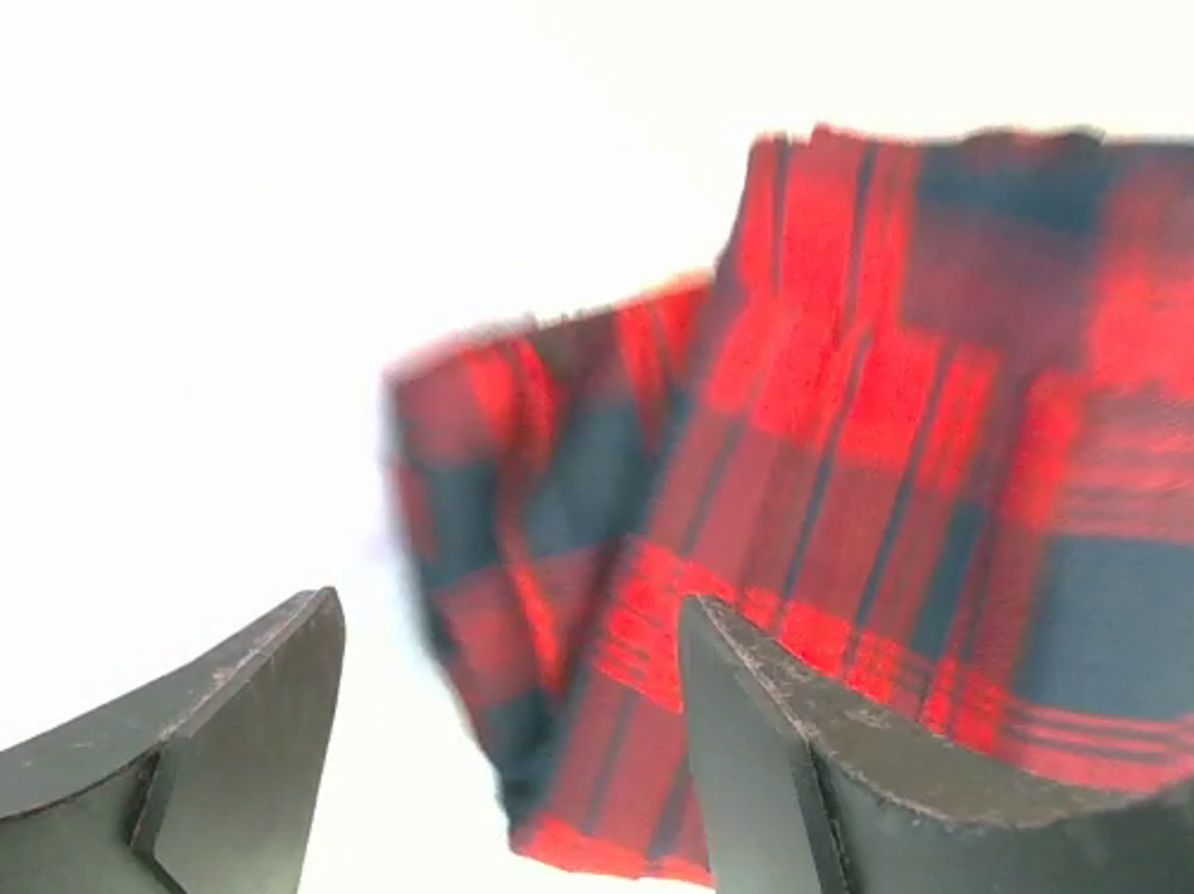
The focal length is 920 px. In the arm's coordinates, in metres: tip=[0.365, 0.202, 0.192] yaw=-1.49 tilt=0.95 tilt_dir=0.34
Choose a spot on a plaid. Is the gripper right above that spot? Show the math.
Plaid: at (959, 424)
Where the gripper would land: (679, 562)
Error right in the image ≈ 0.077 m
Error up in the image ≈ 0.038 m
Image right, in the arm's axes = (cos(yaw), sin(yaw)) = (cos(-1.49), sin(-1.49)) = (0.081, -0.997)
Image up, in the arm's axes = (-sin(yaw), cos(yaw)) = (0.997, 0.081)
Move = error right × image right + error up × image up = 0.077 × (0.081, -0.997) + 0.038 × (0.997, 0.081) = (0.044, -0.074) m
Goal = tip + move = (0.365, 0.202) + (0.044, -0.074) = (0.409, 0.128) m
Distance to move = √(0.044² + (-0.074)²) = 0.086 m
Lined up (within 0.02 m)? 0.086 ≥ 0.02, so no
